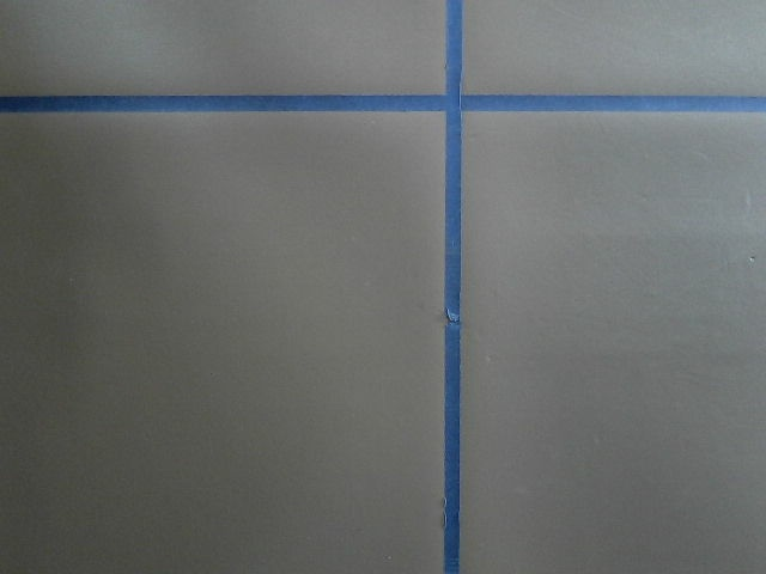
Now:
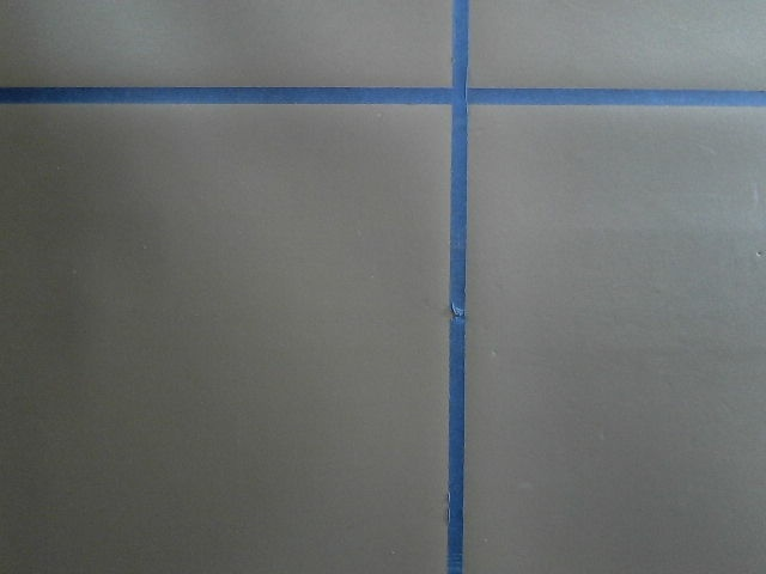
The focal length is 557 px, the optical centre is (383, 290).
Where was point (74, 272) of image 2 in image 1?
[71, 279]
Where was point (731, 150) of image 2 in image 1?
[724, 155]
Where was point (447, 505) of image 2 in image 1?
[443, 510]
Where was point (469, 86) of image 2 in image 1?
[463, 93]
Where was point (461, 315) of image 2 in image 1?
[456, 320]
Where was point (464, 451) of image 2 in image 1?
[460, 456]
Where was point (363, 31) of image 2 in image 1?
[357, 39]
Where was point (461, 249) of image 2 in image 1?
[456, 255]
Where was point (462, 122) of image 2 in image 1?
[456, 129]
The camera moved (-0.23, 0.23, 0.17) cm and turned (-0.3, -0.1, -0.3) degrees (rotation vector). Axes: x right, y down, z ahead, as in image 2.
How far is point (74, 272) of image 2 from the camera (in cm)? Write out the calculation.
Same point in image 1: (71, 279)
Lens distortion: small
Corrected for the turn = (71, 279) rotated by (0.3, 0.1, 0.3) degrees = (72, 274)
Disparity in x = 72 - 74 = -2 px, too small to triangulate
Depth by eye ≈ 34.8 cm
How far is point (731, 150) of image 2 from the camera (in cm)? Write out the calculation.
Same point in image 1: (724, 155)
Lens distortion: small
Corrected for the turn = (724, 155) rotated by (0.3, 0.1, 0.3) degrees = (726, 154)
Disparity in x = 726 - 731 = -5 px, too small to triangulate
Depth by eye ≈ 34.8 cm
